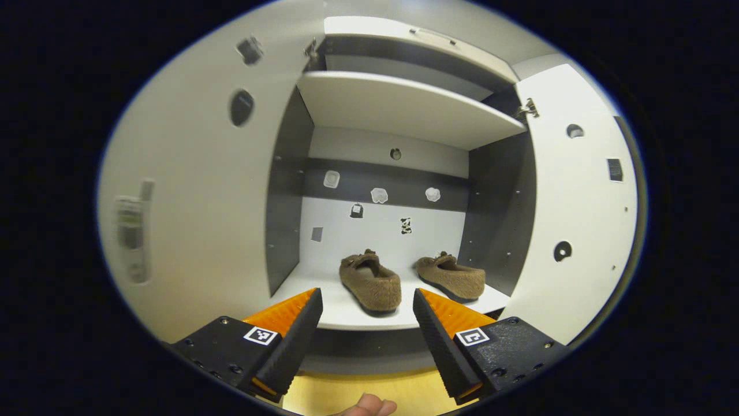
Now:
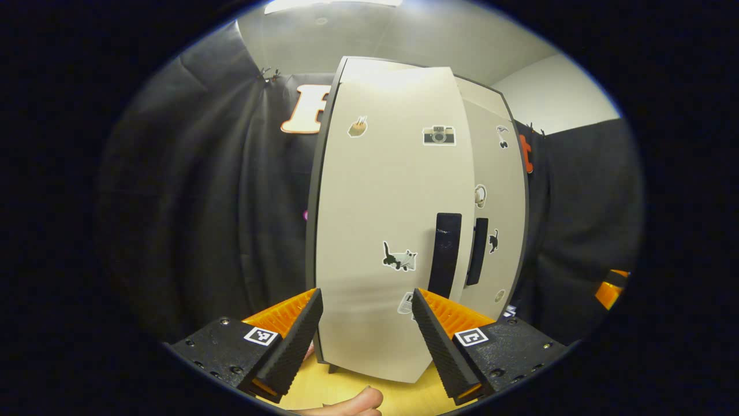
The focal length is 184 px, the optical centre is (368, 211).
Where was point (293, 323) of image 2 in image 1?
on the gripper
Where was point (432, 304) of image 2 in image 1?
on the gripper
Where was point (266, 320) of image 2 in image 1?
on the gripper
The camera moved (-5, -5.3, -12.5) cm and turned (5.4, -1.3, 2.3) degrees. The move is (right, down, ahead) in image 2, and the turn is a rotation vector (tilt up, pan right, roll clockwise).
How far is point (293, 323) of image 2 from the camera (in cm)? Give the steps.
In image 1: it moves with the camera, so can't triangulate
Depth: about 8.7 cm
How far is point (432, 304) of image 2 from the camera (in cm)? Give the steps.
In image 1: it moves with the camera, so can't triangulate
Depth: about 11.7 cm
